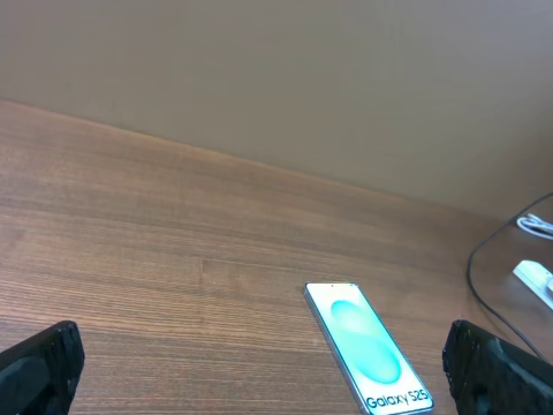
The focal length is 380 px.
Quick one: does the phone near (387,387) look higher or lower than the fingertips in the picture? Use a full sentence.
In the picture, the phone near (387,387) appears lower than the fingertips.

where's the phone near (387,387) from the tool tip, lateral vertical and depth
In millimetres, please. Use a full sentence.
The gripper-frame move from the fingertips to the phone is 100 mm to the right, 196 mm down and 140 mm forward.

